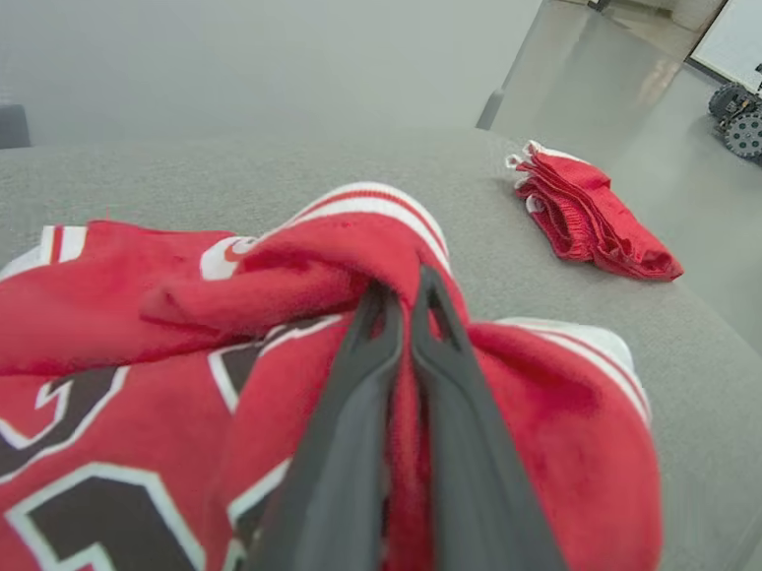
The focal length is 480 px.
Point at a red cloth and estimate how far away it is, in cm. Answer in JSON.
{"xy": [589, 223], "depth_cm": 44.1}
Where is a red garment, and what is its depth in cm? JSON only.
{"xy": [151, 404], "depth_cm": 11.7}
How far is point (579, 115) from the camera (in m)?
2.150
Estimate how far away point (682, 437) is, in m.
0.356
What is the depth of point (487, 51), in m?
1.035
